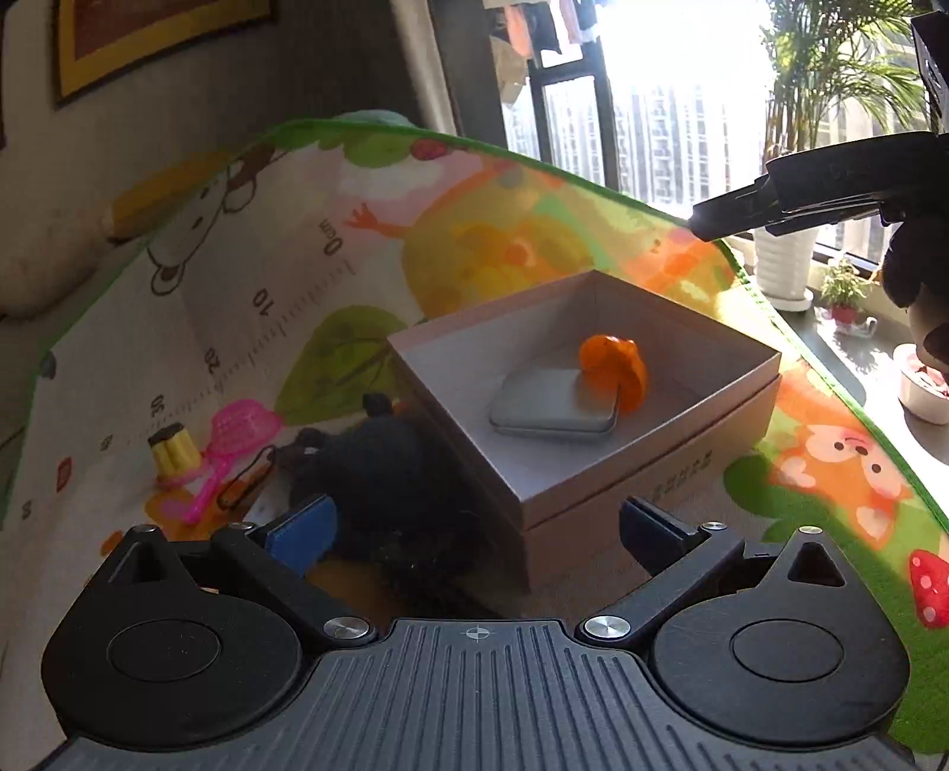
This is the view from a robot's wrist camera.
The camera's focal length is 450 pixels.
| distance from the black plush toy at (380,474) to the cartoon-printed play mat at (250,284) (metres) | 0.364 |
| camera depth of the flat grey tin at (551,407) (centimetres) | 30.8 |
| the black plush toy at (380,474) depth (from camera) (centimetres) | 21.2 |
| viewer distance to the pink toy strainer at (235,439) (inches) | 13.4 |
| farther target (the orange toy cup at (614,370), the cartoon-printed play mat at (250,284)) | cartoon-printed play mat |
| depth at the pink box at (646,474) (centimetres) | 19.9 |
